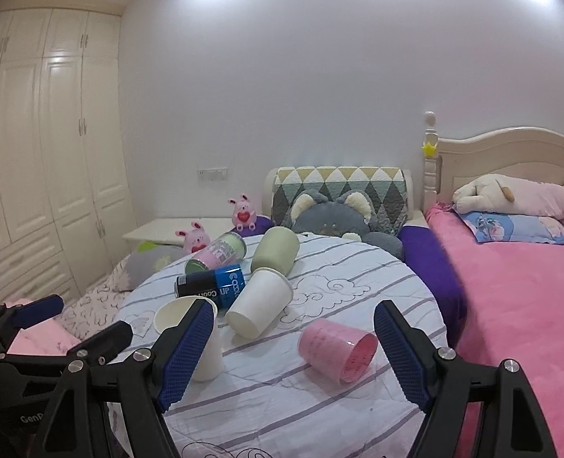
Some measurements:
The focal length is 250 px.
Prompt: In terms of distance from the camera, by what margin does the surface at (246, 203) exceed the surface at (281, 330)?
[A] 61.6 in
[B] 31.7 in
Response: B

Prompt: Would you say the surface at (370, 359) or the surface at (179, 224) is farther from the camera?
[A] the surface at (370, 359)
[B] the surface at (179, 224)
Response: B

Prompt: Which is farther away in this picture, the surface at (418, 101) or the surface at (152, 168)?
[A] the surface at (152, 168)
[B] the surface at (418, 101)
Response: A

Prompt: the camera and the surface at (420, 98) more than 60 in apart?
[A] No
[B] Yes
Response: A

